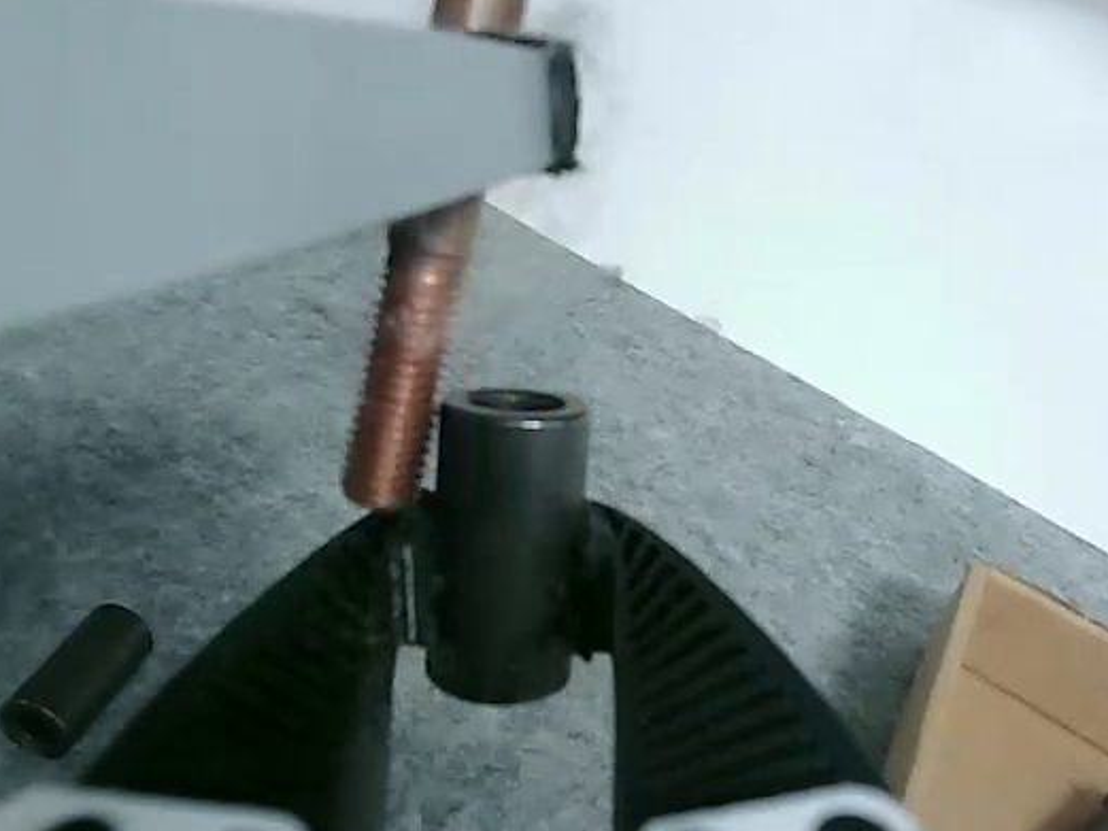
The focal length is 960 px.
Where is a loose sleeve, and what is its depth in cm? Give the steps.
Pixel: (75, 679)
Opposite edges: (51, 655), (105, 706)
Size in the image = √((105 − 51)² + (706 − 655)²) = 74 px
Real size ≈ 1.8 cm
Depth = focal length × real size ÷ size in the image = 960 × 1.8 ÷ 74 = 23.4 cm
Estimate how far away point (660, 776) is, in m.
0.083
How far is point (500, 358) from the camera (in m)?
0.433
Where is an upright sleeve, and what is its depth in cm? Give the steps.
Pixel: (507, 519)
Opposite edges: (484, 701), (515, 390)
Size in the image = √((515 − 484)² + (701 − 390)²) = 313 px
Real size ≈ 4.0 cm
Depth = focal length × real size ÷ size in the image = 960 × 4.0 ÷ 313 = 12.3 cm
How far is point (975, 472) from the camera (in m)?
0.467
